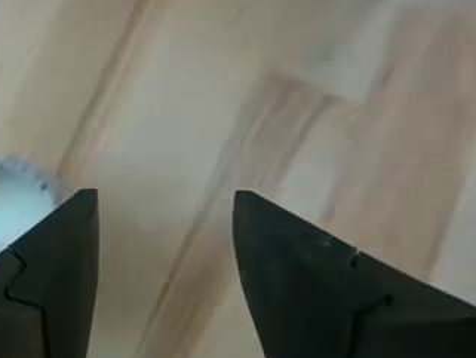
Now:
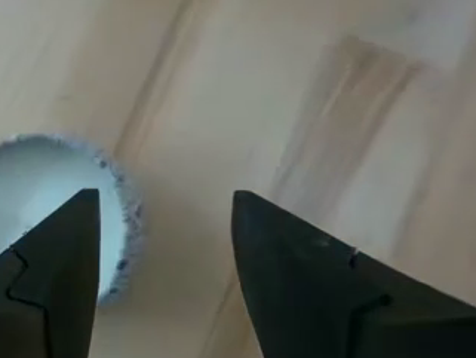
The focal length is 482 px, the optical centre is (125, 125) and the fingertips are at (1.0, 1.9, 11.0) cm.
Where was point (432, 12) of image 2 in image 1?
[343, 51]
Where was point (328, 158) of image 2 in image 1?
[251, 179]
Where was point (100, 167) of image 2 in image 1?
[40, 190]
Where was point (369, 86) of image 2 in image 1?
[289, 116]
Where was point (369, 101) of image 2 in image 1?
[289, 129]
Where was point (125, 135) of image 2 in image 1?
[67, 158]
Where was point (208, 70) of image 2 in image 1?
[146, 98]
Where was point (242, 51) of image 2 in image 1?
[177, 80]
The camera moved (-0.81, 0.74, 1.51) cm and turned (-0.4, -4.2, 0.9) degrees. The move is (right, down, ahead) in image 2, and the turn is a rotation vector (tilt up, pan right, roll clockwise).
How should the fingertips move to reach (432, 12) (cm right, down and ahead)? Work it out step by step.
Match in image 1: (343, 51)
Lens distortion: small
With the camera's turn undone = (343, 51) rotated by (0.4, 4.2, -0.9) degrees = (386, 41)
Disparity in x = 386 − 432 = -46 px
Pixels from centre = 386 − 125 = 261 px
Depth = (focal length × move right − pixels from centre × move ahead) / disparity = (482 × (-0.81) − 261 × 1.51) / (-46) = (-390.42 − 394.11) / (-46) = -784.53 / (-46) = 17.1 cm
Right of the camera = (x − centre x) × depth / focal length = (432 − 125) × 17.1 / 482 = 10.9 cm
Down from the camera = (y − centre y) × depth / focal length = (12 − 125) × 17.1 / 482 = -4.0 cm
Offset = (right, down, depth) − fingertips = (10.9, -4.0, 17.1) − (1.0, 1.9, 11.0) = (9.9, -5.9, 6.1) cm
Between the fingers? no
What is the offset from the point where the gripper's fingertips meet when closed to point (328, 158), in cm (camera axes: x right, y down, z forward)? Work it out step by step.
Match in image 1: (251, 179)
Lens distortion: small
With the camera's turn undone = (251, 179) rotated by (0.4, 4.2, -0.9) degrees = (290, 174)
Disparity in x = 290 − 328 = -38 px
Pixels from centre = 290 − 125 = 165 px
Depth = (focal length × move right − pixels from centre × move ahead) / disparity = (482 × (-0.81) − 165 × 1.51) / (-38) = (-390.42 − 249.15) / (-38) = -639.57 / (-38) = 16.8 cm
Right of the camera = (x − centre x) × depth / focal length = (328 − 125) × 16.8 / 482 = 7.1 cm
Down from the camera = (y − centre y) × depth / focal length = (158 − 125) × 16.8 / 482 = 1.2 cm
Offset = (right, down, depth) − fingertips = (7.1, 1.2, 16.8) − (1.0, 1.9, 11.0) = (6.1, -0.7, 5.8) cm
Between the fingers? no
